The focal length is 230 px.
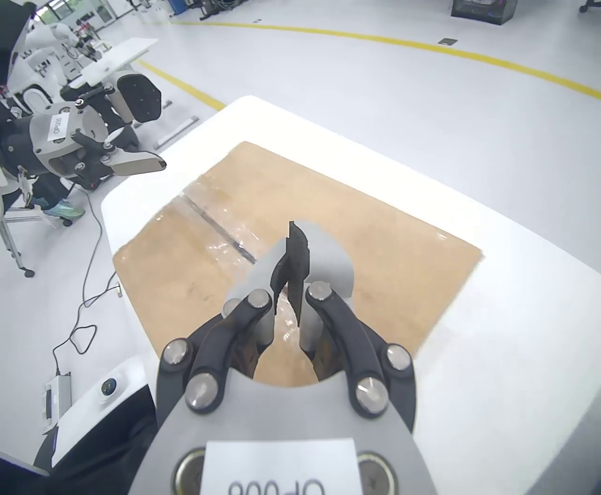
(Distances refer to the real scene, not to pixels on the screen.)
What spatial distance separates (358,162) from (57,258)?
6.905 feet

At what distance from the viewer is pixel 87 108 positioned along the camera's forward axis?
21.7 centimetres

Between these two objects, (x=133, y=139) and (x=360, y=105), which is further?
(x=133, y=139)

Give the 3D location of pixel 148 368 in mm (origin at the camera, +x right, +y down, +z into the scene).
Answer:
(-247, 219, 368)

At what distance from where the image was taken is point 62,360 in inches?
42.75

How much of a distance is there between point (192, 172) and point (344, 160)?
40.5 centimetres

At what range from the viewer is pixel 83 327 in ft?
3.789

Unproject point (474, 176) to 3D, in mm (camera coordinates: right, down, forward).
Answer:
(870, -303, 1039)

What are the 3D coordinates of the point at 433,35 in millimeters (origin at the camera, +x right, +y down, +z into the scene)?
(1167, -1713, 1735)

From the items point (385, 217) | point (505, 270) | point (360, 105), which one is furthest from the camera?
point (360, 105)

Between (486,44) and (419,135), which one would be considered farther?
(486,44)

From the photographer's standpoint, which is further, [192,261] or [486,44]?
[486,44]

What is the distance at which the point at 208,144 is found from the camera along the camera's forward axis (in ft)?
2.149

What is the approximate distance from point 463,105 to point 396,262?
65.45 inches

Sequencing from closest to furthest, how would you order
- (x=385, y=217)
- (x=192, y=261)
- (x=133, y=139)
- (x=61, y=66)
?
(x=385, y=217)
(x=192, y=261)
(x=133, y=139)
(x=61, y=66)

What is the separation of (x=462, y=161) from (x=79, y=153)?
4.672 ft

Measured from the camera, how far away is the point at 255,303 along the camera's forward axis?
82 millimetres

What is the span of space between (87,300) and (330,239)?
1700mm

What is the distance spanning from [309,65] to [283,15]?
5.537 feet

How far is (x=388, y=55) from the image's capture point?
173.4 cm

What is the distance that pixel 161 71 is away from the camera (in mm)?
2803

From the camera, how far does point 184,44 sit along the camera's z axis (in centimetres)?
316.2

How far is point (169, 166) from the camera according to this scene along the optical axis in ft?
2.150
